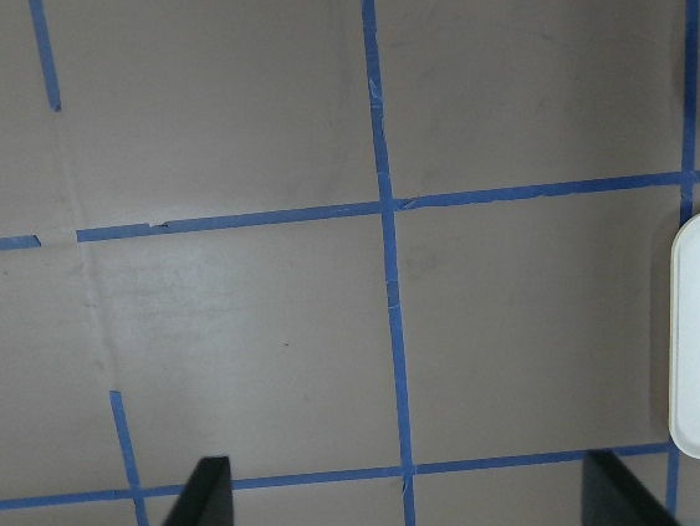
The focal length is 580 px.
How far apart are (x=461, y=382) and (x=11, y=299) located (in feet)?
1.254

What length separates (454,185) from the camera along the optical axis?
1.481ft

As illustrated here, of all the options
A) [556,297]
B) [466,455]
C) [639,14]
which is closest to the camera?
[639,14]

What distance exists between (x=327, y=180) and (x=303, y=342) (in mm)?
137

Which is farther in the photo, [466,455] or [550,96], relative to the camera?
[466,455]

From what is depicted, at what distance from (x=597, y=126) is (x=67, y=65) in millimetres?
403

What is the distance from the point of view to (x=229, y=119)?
442mm

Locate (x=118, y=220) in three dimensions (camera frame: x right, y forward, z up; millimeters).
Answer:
(-184, 464, 34)

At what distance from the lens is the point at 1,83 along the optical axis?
17.29 inches

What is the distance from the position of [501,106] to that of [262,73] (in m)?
0.182

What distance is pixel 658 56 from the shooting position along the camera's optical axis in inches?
16.69

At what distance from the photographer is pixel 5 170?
0.456 m

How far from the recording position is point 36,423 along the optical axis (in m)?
0.512

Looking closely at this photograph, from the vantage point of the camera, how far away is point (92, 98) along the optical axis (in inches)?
17.35

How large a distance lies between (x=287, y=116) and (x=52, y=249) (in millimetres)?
219

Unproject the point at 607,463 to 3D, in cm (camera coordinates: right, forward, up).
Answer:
(6.0, 13.4, -4.7)

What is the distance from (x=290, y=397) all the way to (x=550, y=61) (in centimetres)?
34.1

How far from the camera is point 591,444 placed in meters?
0.506

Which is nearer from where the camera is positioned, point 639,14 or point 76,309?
point 639,14

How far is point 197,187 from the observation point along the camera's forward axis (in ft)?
1.495

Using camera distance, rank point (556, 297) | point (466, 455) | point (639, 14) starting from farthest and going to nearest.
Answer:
point (466, 455), point (556, 297), point (639, 14)

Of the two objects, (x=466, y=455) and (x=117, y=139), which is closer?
(x=117, y=139)

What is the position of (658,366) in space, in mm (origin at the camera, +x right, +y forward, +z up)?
(262, 486, -88)
